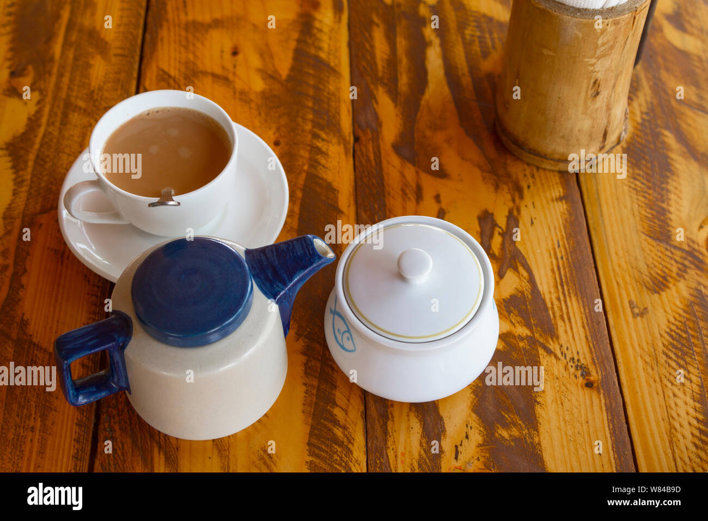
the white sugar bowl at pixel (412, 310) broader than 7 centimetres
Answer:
Yes
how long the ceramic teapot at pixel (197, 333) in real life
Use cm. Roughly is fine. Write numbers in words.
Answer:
Seventeen centimetres
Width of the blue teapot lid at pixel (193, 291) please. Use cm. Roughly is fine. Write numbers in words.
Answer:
Seven centimetres
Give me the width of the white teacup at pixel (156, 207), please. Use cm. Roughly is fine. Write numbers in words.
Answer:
Nine centimetres
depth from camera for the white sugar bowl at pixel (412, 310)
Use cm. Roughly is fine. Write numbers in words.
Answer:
Fifty-eight centimetres
